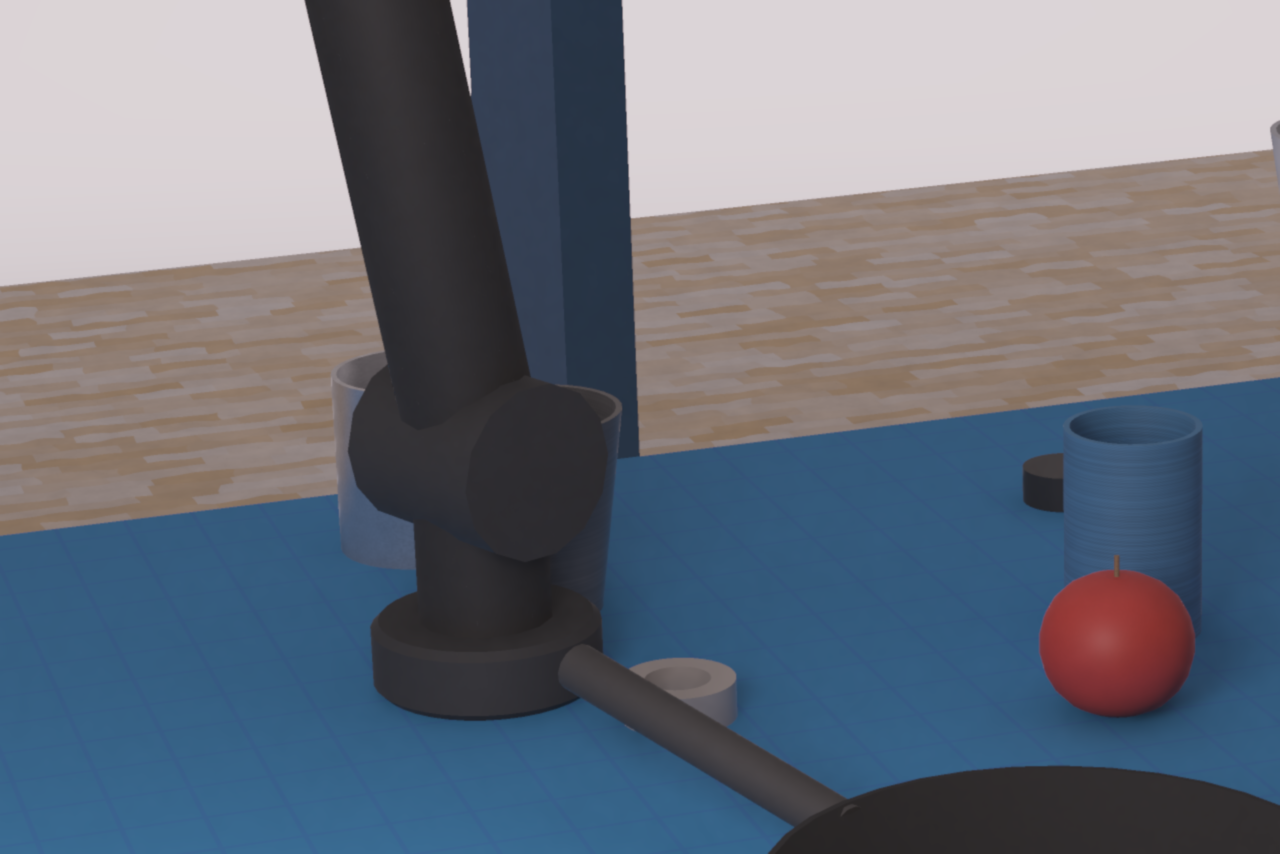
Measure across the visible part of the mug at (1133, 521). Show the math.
Physical size ≈ 6.7 cm
Opposite edges: (1064, 521), (1201, 522)
Apparent size = √((1201 - 1064)² + (522 - 521)²) = 137 px
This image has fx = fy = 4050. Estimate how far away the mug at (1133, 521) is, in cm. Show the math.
Distance = focal length × physical size / apparent size = 4050 × 6.7 / 137 = 198.1 cm
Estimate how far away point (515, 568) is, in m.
1.942
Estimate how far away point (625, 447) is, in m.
4.581
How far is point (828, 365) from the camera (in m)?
5.847
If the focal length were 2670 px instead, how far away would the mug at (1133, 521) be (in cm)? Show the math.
Distance = focal length × physical size / apparent size = 2670 × 6.7 / 137 = 130.6 cm
